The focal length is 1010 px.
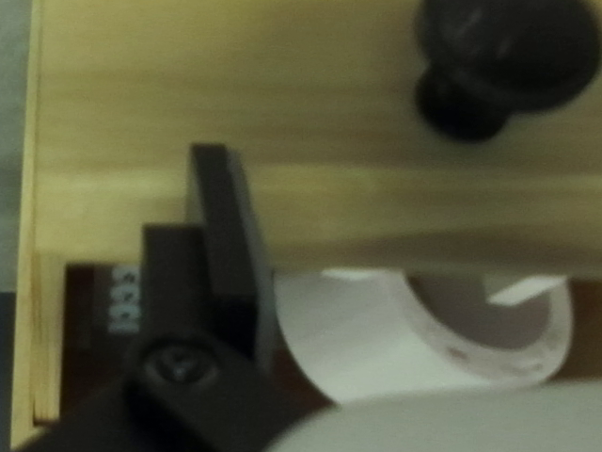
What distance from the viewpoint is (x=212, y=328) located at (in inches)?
4.53

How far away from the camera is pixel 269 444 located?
0.306 feet

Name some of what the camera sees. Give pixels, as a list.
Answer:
- white cup (423,337)
- black knob (506,38)

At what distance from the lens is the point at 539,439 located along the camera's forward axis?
0.274 feet

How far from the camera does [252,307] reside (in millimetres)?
114

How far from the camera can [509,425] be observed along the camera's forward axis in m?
0.085

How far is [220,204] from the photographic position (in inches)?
5.07
